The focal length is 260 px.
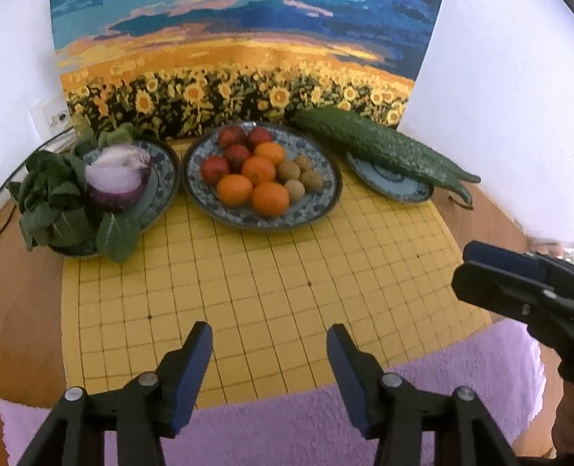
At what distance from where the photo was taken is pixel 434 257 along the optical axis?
28.8 centimetres

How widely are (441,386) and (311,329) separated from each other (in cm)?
15.0

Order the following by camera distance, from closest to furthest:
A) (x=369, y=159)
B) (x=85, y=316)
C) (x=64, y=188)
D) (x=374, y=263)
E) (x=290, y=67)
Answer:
(x=64, y=188), (x=85, y=316), (x=374, y=263), (x=290, y=67), (x=369, y=159)

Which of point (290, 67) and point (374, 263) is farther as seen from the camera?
point (290, 67)

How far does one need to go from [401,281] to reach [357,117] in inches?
8.75

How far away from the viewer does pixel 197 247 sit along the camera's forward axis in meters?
0.234

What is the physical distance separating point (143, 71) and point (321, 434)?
400 mm

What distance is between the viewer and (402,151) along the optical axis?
1.013 feet

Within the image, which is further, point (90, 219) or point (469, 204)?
point (469, 204)

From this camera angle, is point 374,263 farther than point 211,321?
Yes

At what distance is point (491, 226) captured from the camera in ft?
1.212

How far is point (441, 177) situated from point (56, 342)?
48.6cm

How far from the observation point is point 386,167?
347 mm

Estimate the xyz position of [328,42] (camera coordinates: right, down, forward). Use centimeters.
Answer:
(5.8, -24.6, 26.9)

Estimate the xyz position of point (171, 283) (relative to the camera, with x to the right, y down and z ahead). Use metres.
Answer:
(-0.099, 0.042, 0.210)

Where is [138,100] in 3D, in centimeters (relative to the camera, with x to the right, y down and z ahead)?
(-17.5, -16.9, 25.6)

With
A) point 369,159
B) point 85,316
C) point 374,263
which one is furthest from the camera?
point 369,159

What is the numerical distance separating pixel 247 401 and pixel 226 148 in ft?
0.838

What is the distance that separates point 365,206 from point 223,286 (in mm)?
190

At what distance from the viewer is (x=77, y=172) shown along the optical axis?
0.161 m

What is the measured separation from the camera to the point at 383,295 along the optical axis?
0.798 ft

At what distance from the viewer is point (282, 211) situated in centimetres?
24.6

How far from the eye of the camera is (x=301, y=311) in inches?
8.62
